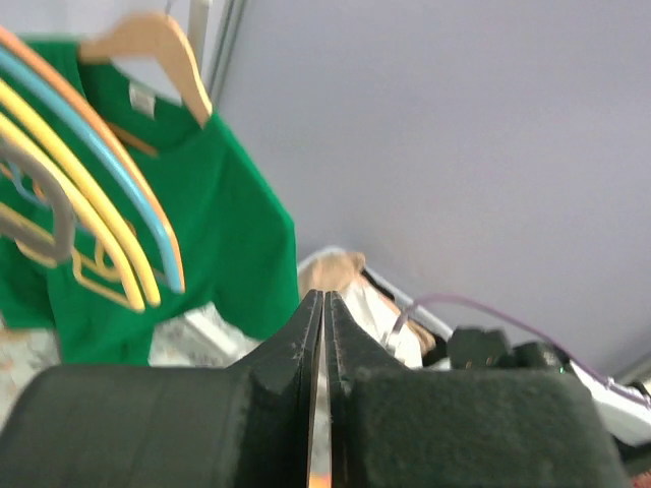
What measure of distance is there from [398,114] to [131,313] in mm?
576

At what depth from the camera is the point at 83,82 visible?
1.515ft

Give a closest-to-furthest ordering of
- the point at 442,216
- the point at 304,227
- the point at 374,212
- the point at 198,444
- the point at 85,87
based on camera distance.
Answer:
the point at 198,444
the point at 85,87
the point at 442,216
the point at 374,212
the point at 304,227

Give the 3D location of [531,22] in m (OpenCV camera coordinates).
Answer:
(0.324, -0.361, 0.621)

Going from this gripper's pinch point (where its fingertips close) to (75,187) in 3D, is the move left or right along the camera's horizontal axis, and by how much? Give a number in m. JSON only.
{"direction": "left", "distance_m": 0.166}

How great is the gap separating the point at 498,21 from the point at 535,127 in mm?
183

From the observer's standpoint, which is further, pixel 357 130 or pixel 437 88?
pixel 357 130

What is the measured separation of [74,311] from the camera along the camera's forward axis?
56.3 cm

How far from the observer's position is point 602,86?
61.7 cm

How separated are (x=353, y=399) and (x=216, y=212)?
1.516 feet

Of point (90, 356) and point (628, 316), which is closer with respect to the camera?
point (90, 356)

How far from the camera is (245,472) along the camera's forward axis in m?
0.038

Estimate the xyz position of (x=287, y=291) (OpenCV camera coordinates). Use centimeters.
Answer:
(-5.4, 5.5, 52.4)

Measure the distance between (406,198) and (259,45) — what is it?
0.440 m

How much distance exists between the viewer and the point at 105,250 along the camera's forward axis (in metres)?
0.278

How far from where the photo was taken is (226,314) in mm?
601

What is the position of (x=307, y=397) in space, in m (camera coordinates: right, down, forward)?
(-0.004, 0.027, 0.073)

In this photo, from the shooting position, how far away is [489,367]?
0.424 meters

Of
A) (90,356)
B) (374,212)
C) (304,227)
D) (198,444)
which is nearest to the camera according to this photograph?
(198,444)

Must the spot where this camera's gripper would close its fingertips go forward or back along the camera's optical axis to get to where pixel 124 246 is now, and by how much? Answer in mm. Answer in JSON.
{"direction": "forward", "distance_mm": 132}

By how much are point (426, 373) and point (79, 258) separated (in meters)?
0.334

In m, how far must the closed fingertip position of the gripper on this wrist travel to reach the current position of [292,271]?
0.365

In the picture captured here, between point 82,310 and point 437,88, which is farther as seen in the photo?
point 437,88

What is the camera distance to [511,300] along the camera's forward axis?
2.672 feet

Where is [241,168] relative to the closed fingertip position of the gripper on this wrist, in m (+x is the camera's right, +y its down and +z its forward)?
(-0.095, -0.111, 0.301)

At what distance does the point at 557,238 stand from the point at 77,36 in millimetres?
843

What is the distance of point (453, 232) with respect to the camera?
2.645 ft
